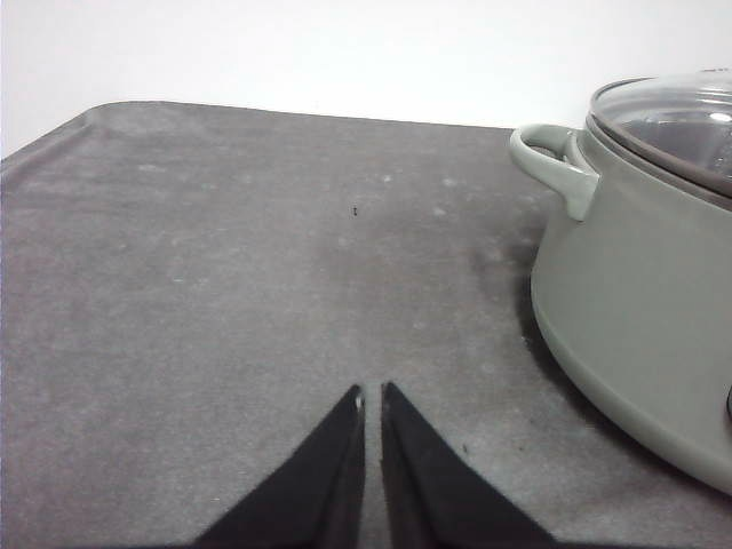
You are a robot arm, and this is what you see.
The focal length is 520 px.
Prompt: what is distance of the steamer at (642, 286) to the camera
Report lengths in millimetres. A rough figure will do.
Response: About 222mm

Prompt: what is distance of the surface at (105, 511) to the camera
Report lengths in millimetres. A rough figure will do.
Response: About 217mm

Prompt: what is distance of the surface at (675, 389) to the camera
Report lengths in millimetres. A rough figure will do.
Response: About 218mm

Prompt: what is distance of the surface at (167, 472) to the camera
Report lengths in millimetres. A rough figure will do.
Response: About 235mm

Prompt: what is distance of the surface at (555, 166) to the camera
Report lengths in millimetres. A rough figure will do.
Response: About 249mm

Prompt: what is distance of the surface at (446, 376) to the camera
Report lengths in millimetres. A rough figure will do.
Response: About 300mm

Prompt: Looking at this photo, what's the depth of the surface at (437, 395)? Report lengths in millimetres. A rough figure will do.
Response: About 287mm

